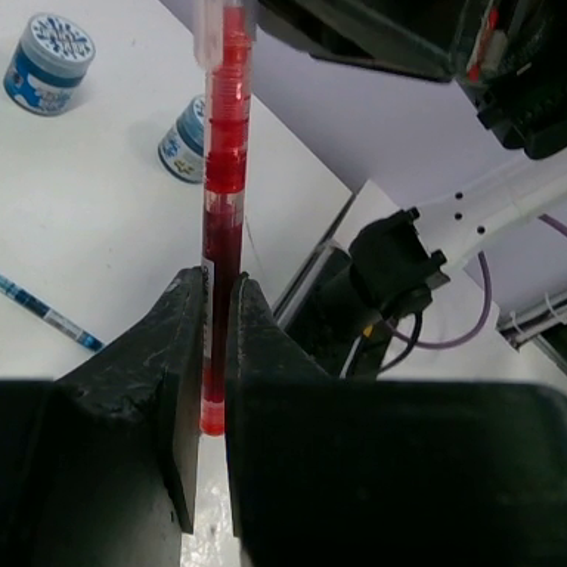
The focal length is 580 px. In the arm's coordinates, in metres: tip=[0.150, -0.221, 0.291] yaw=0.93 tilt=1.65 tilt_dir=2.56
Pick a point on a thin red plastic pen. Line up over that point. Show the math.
Thin red plastic pen: pixel (225, 146)
Spot straight below the gripper: (218, 288)
Error right in the picture ≈ -0.021 m
Error up in the picture ≈ 0.005 m
Picture right, in the arm's axes = (cos(yaw), sin(yaw)) = (cos(0.93), sin(0.93)) = (0.598, 0.802)
Picture up, in the arm's axes = (-sin(yaw), cos(yaw)) = (-0.802, 0.598)
Move = error right × picture right + error up × picture up = -0.021 × (0.598, 0.802) + 0.005 × (-0.802, 0.598) = (-0.017, -0.014) m
Target = tip + move = (0.150, -0.221) + (-0.017, -0.014) = (0.133, -0.235) m
Length of the move = √((-0.017)² + (-0.014)²) = 0.022 m
Lined up before moving (within 0.02 m)? 0.022 ≥ 0.02, so no
